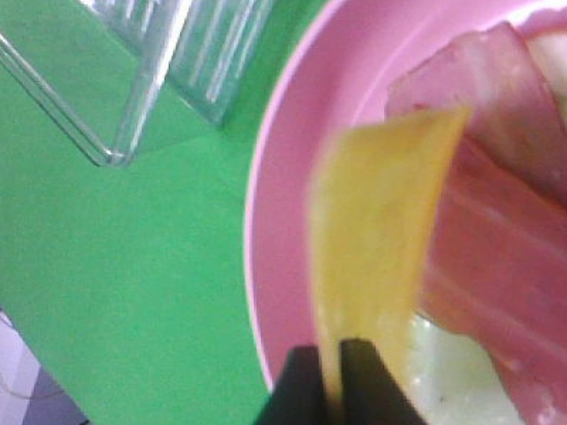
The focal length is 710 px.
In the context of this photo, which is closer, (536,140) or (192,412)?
(536,140)

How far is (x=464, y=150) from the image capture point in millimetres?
167

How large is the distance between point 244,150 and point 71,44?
0.087 metres

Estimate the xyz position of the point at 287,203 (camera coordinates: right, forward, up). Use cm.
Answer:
(0.1, 22.1, 0.3)

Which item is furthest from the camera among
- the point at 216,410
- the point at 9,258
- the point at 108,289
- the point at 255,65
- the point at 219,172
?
the point at 9,258

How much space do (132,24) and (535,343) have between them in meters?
0.203

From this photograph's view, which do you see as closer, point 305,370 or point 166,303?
point 305,370

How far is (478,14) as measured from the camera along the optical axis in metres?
0.181

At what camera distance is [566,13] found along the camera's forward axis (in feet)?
0.550

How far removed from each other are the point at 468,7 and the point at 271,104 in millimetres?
61

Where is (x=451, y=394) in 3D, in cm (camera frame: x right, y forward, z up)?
(4.5, 18.7, -4.9)

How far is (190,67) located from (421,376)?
14.4 centimetres

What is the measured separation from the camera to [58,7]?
310mm

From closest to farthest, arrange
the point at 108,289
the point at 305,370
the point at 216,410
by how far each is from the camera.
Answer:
1. the point at 305,370
2. the point at 216,410
3. the point at 108,289

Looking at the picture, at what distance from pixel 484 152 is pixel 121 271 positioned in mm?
212

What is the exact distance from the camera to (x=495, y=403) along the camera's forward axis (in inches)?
6.98

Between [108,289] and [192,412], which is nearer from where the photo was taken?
[192,412]

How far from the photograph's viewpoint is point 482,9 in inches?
7.10

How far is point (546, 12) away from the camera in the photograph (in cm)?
17.0

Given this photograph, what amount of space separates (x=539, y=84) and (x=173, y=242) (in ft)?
0.603

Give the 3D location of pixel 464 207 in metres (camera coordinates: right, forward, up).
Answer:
(0.043, 0.165, 0.001)

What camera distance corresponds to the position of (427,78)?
0.175 metres

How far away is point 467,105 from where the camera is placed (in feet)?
0.550
